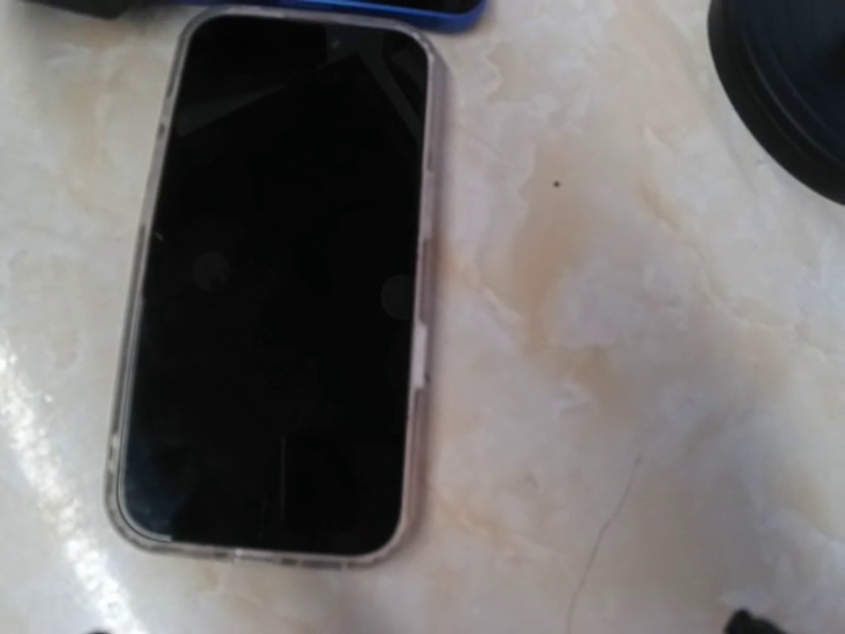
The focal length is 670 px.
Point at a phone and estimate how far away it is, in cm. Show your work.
Pixel: (273, 377)
Edge pixels: (135, 269), (429, 303)
Span in the image = sqrt((429 - 135)^2 + (303 - 269)^2) = 296 px
Actual span ≈ 7.7 cm
Depth = focal length * actual span / span in the image = 670 * 7.7 / 296 = 17.4 cm
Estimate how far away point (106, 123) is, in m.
0.18
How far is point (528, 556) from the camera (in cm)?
17.1
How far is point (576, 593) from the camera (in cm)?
17.0
